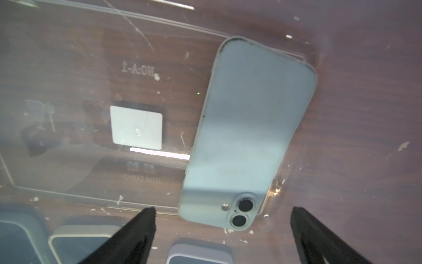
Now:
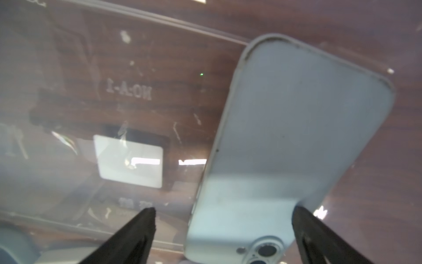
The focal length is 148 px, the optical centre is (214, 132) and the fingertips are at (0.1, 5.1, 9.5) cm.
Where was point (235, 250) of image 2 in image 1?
[220, 207]
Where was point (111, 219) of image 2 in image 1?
[119, 183]
